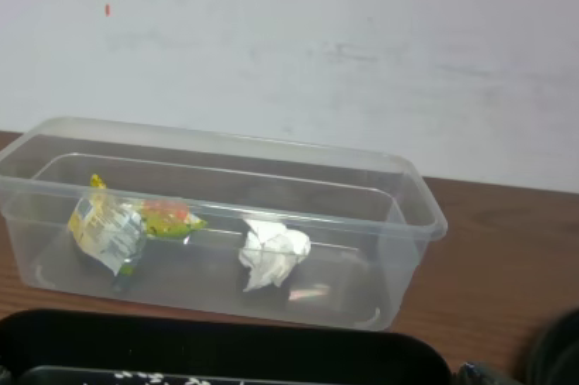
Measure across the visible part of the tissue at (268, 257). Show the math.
Actual span: about 4.2 cm
Endpoints: (239, 254), (300, 261)
Apparent span = sqrt((300 - 239)^2 + (261 - 254)^2) = 61 px
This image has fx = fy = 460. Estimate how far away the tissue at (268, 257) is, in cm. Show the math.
Depth = focal length * actual span / apparent span = 460 * 4.2 / 61 = 31.7 cm
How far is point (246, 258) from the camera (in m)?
0.315
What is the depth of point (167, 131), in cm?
42.5
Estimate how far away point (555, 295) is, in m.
0.412
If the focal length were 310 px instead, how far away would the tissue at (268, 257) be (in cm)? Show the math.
Depth = focal length * actual span / apparent span = 310 * 4.2 / 61 = 21.3 cm
